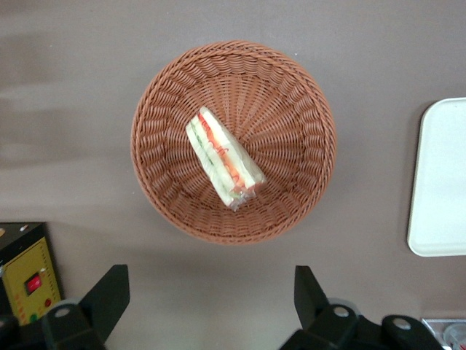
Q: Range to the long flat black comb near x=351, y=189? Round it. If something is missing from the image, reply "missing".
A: missing
Q: How wide is the basket near x=291, y=110 from the gripper's point of view? Round it. If something is missing from the image, reply "missing".
A: 11 in
